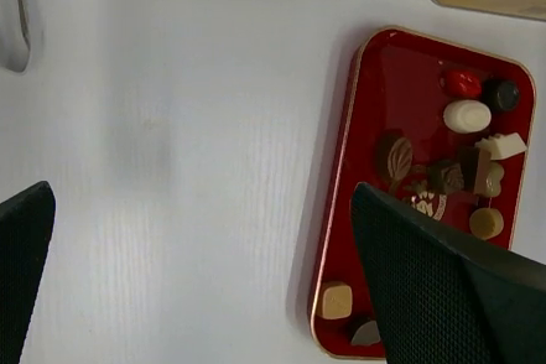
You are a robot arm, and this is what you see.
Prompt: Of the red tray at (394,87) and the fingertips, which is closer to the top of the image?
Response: The red tray at (394,87) is closer to the top edge than the fingertips.

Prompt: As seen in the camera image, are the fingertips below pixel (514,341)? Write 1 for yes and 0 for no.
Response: 0.

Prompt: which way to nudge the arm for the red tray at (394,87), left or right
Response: The answer is right.

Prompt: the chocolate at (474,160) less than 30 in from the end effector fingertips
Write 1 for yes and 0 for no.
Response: 1

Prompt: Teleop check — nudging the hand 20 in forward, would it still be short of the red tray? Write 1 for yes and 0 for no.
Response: 0

